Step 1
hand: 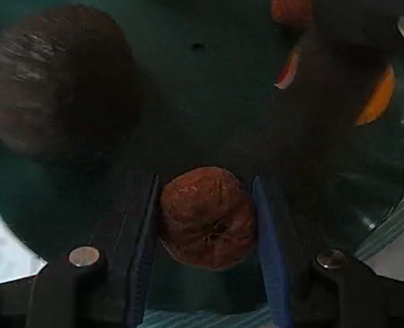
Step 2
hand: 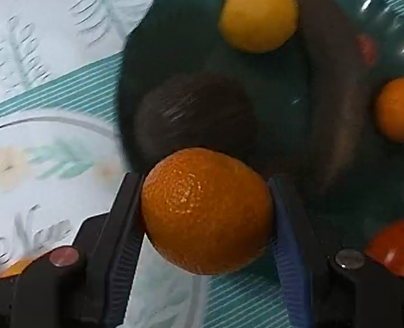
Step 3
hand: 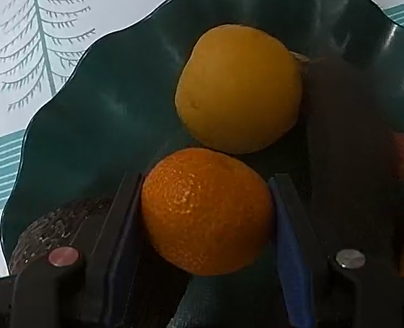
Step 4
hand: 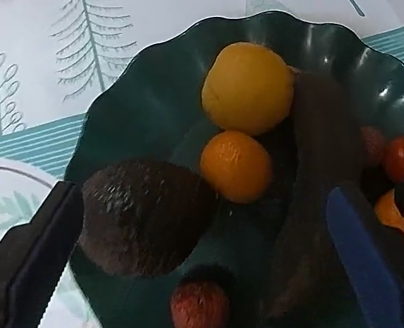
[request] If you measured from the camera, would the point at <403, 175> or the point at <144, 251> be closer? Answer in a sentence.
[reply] The closer one is the point at <144, 251>.
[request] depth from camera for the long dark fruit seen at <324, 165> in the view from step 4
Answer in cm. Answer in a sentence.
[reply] I'd say 18.9 centimetres.
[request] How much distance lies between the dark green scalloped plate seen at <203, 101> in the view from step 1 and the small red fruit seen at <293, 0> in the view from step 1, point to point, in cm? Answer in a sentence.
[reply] I get 6.9 centimetres.
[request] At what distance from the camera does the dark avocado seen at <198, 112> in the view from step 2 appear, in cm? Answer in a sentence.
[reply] It's 19.4 centimetres away.
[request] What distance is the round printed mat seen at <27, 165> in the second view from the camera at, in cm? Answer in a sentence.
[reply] It's about 23.5 centimetres away.
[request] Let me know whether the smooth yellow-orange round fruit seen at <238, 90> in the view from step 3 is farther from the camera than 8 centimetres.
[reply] yes
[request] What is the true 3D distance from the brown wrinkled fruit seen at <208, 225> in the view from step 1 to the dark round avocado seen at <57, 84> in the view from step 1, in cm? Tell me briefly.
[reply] 6.6 centimetres or so.
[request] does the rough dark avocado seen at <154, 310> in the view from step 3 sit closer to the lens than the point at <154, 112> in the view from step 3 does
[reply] yes
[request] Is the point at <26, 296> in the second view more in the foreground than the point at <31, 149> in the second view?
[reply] yes
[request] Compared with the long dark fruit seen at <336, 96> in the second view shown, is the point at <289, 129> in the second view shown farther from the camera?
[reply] yes
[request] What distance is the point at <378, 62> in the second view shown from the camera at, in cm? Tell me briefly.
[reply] Estimated at 26.6 centimetres.
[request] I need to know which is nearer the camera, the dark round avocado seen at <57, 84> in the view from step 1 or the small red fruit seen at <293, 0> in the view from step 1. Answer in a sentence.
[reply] It looks like the dark round avocado is nearer.
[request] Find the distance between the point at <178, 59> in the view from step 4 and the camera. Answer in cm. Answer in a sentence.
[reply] The point at <178, 59> in the view from step 4 sits about 23.7 centimetres away.
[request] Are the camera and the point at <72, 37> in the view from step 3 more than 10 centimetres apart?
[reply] yes
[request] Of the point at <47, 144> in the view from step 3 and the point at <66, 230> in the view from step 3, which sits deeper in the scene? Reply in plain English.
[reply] The point at <47, 144> in the view from step 3, by depth.
